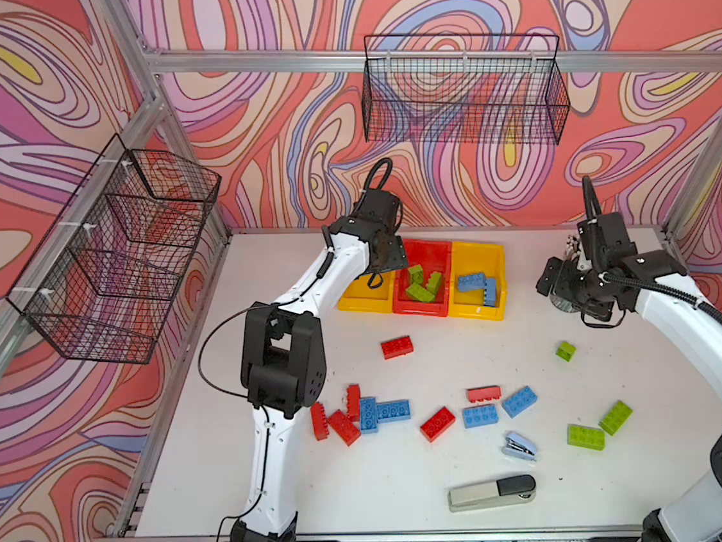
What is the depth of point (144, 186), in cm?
89.4
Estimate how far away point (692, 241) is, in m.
1.21
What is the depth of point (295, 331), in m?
0.57
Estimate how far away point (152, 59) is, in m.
0.91
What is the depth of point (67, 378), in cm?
73.9
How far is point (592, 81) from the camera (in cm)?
99.9
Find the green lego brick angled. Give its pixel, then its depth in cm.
(619, 414), 89.5 cm
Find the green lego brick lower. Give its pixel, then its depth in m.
(590, 439), 0.867 m
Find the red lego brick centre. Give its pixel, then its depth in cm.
(441, 421), 89.3 cm
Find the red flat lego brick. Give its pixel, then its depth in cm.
(479, 394), 92.5 cm
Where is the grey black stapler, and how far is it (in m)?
(519, 488), 0.780 m
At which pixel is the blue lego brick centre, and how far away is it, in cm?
(481, 415), 90.2 cm
